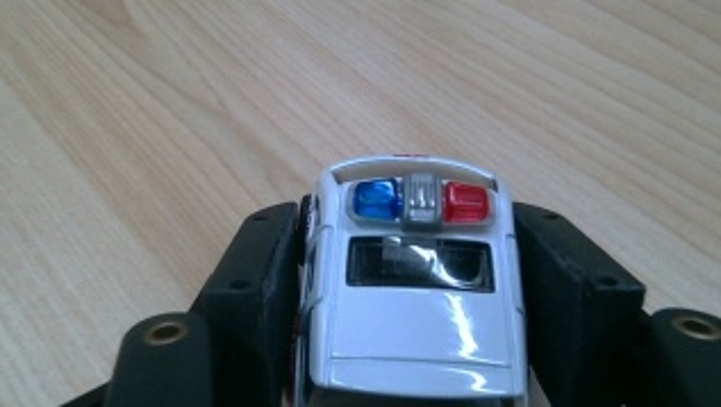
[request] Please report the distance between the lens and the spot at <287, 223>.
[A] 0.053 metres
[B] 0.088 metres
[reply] B
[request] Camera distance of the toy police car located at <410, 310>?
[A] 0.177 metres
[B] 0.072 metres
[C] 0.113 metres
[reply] B
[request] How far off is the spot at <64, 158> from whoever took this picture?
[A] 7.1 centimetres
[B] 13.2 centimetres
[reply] B
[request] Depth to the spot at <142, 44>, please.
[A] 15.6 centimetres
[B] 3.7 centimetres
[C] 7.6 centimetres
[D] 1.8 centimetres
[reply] A
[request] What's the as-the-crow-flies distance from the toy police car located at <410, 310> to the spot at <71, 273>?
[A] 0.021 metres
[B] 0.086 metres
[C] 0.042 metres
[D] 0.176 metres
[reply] B
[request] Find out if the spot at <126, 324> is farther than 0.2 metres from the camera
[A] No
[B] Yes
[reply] A
